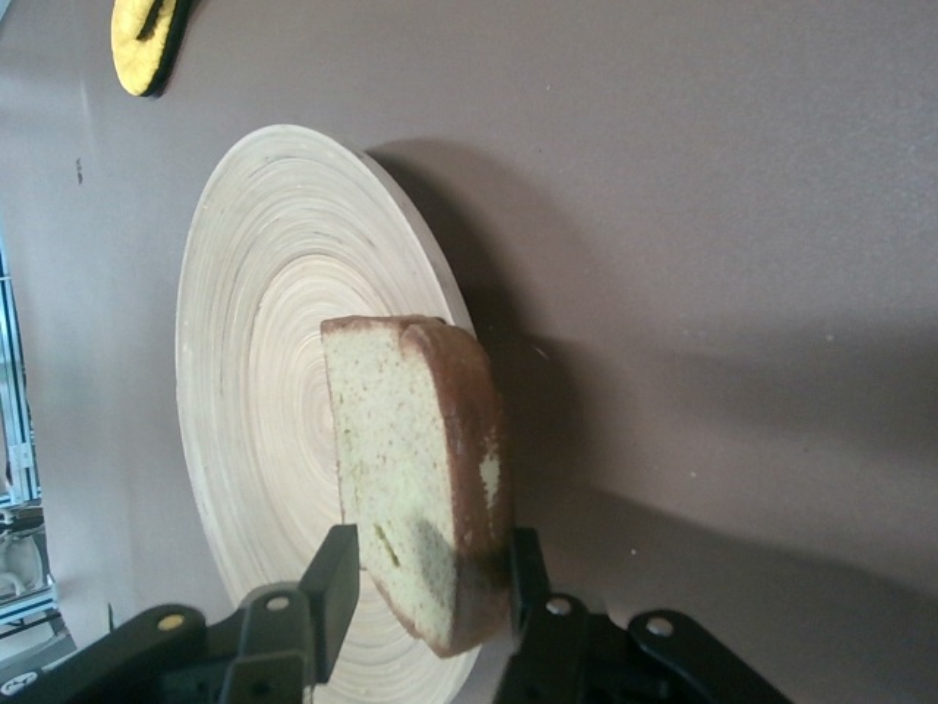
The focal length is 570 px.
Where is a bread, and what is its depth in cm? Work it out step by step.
Location: (418, 470)
Edge pixels: (405, 316), (444, 657)
Apparent span = sqrt((444 - 405)**2 + (657 - 316)**2) = 343 px
Physical span ~ 10.6 cm
Distance = focal length * physical span / apparent span = 570 * 10.6 / 343 = 17.6 cm
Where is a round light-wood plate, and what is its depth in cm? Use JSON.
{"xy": [264, 294], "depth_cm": 33.7}
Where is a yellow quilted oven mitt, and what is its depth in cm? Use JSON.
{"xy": [147, 37], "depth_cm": 43.8}
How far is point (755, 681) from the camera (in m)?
0.09
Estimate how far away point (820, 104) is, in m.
0.15
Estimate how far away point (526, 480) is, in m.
0.23
